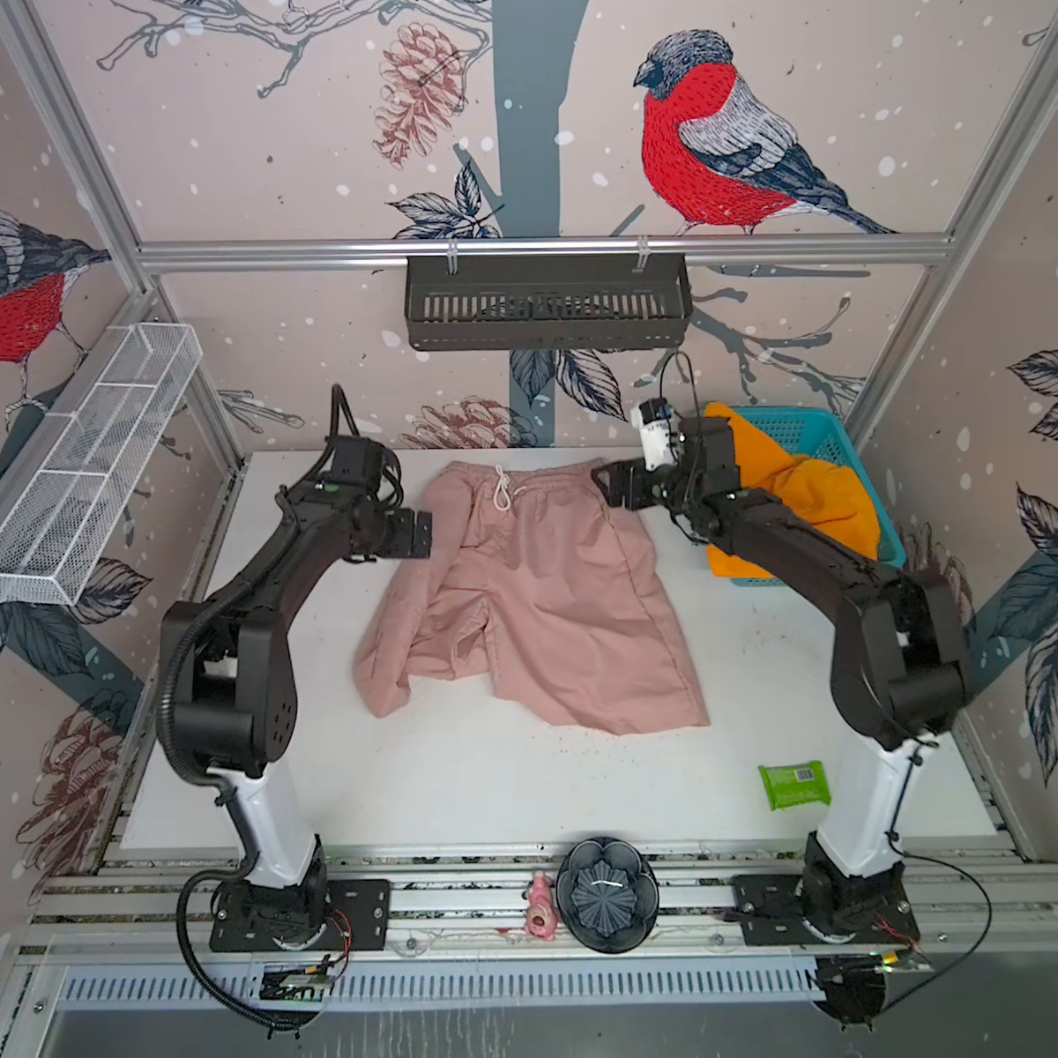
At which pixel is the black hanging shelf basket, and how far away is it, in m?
(639, 301), 0.955 m
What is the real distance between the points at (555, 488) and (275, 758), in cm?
72.5
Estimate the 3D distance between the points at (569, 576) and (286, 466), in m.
0.592
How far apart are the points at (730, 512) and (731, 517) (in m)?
0.008
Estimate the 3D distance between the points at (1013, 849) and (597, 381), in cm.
88.8
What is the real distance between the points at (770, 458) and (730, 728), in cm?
51.3
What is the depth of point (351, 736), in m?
0.892
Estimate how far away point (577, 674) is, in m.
0.914
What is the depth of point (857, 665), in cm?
52.5
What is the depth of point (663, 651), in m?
0.948
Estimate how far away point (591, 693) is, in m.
0.900
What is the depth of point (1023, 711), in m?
0.834
